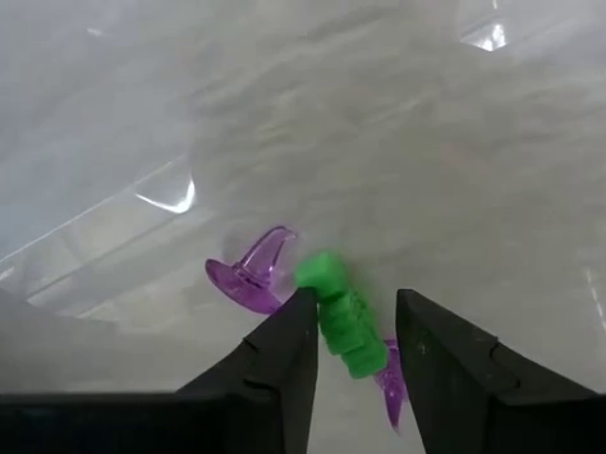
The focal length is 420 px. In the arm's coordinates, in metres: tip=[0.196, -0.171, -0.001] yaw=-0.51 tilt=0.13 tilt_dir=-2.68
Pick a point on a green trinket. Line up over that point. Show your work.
Green trinket: pixel (339, 321)
Going straight down, the gripper lands at: (359, 306)
Offset right in the picture ≈ -0.005 m
Offset up in the picture ≈ -0.002 m
Picture right, in the arm's axes = (cos(yaw), sin(yaw)) = (cos(-0.51), sin(-0.51)) = (0.873, -0.488)
Picture up, in the arm's axes = (-sin(yaw), cos(yaw)) = (0.488, 0.873)
Move = offset right * picture right + offset up * picture up = -0.005 * (0.873, -0.488) + (-0.002) * (0.488, 0.873) = (-0.005, 0.001) m
Target = tip + move = (0.196, -0.171) + (-0.005, 0.001) = (0.191, -0.170) m
Length of the move = sqrt((-0.005)^2 + 0.001^2) = 0.005 m
Lined up before moving (within 0.02 m)? 0.005 < 0.02, so yes
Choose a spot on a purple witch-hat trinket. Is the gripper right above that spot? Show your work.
Purple witch-hat trinket: pixel (251, 271)
Going straight down, the gripper lands at: (359, 306)
Offset right in the picture ≈ -0.031 m
Offset up in the picture ≈ 0.004 m
Picture right, in the arm's axes = (cos(yaw), sin(yaw)) = (cos(-0.51), sin(-0.51)) = (0.873, -0.488)
Picture up, in the arm's axes = (-sin(yaw), cos(yaw)) = (0.488, 0.873)
Move = offset right * picture right + offset up * picture up = -0.031 * (0.873, -0.488) + 0.004 * (0.488, 0.873) = (-0.025, 0.019) m
Target = tip + move = (0.196, -0.171) + (-0.025, 0.019) = (0.171, -0.152) m
Length of the move = sqrt((-0.025)^2 + 0.019^2) = 0.031 m
Lined up (within 0.02 m)? 0.031 >= 0.02, so no
